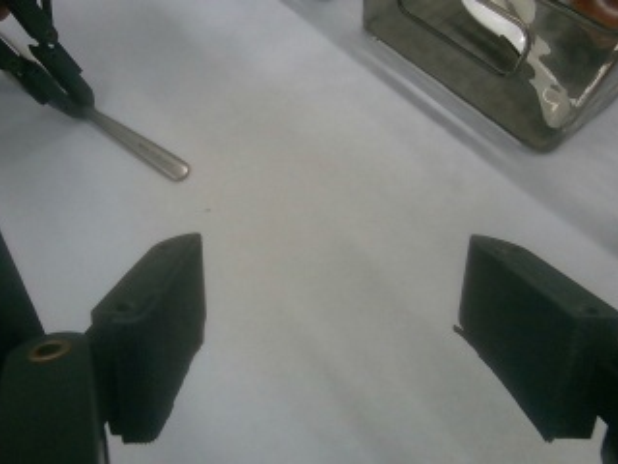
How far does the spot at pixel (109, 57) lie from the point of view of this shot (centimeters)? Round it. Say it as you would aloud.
twenty-nine centimetres

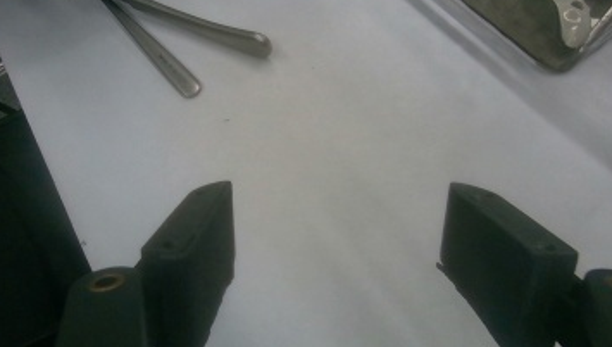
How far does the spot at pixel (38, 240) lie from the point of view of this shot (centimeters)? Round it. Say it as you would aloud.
twenty-three centimetres

